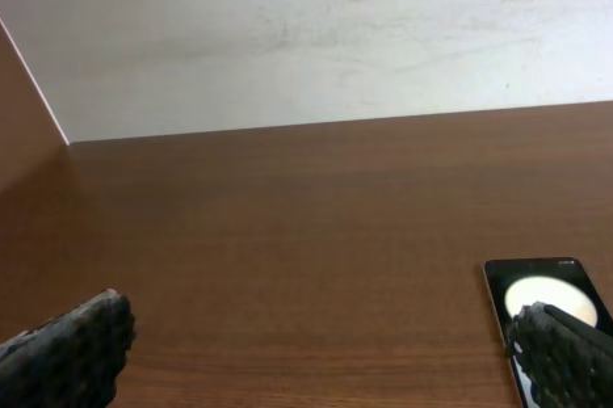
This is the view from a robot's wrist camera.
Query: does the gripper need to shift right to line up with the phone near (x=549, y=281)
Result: yes
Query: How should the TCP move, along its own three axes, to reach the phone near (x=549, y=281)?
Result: 0.160 m right, 0.137 m down, 0.175 m forward
